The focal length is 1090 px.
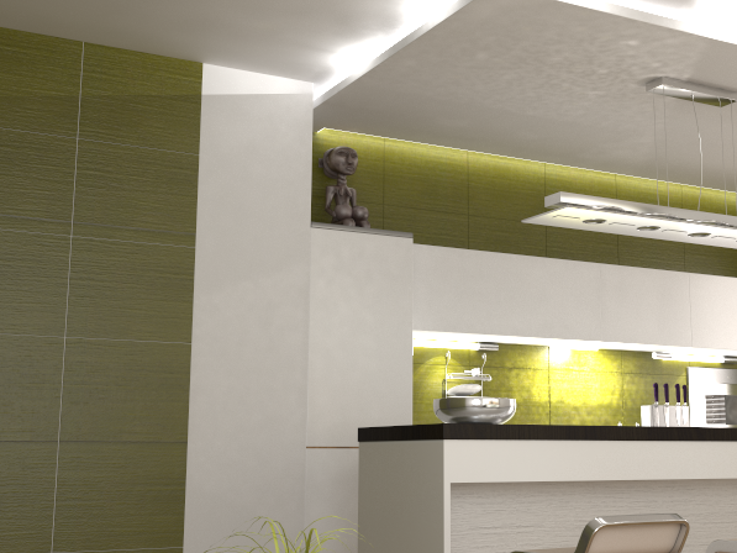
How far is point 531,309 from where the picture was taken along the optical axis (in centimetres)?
569

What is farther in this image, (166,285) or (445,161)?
(445,161)

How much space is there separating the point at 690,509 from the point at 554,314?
1.61m

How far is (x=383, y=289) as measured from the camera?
5171mm

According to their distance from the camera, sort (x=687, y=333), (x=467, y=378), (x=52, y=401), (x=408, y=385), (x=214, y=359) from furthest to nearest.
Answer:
(x=687, y=333) > (x=467, y=378) > (x=408, y=385) > (x=214, y=359) > (x=52, y=401)

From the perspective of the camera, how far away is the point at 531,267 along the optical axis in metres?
5.73

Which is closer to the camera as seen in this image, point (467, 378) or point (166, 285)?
point (166, 285)

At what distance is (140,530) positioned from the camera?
14.8 ft

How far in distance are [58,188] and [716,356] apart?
161 inches

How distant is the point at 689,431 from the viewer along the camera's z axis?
4.13 metres

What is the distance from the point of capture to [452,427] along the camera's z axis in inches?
145

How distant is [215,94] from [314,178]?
0.85m

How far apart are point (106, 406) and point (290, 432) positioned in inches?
31.8

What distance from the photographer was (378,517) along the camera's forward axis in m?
4.05

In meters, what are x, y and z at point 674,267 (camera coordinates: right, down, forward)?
(1.88, -0.06, 6.61)

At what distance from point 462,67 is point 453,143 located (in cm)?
118

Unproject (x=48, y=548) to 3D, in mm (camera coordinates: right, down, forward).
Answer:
(-1234, 1053, 4360)

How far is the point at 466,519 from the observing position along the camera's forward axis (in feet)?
12.8

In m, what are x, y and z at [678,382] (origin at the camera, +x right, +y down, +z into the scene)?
(1.86, 0.63, 6.49)

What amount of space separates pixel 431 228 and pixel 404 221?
0.17 meters

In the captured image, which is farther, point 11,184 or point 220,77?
point 220,77

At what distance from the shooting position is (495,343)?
5929mm

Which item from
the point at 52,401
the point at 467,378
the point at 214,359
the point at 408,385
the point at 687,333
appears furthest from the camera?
the point at 687,333
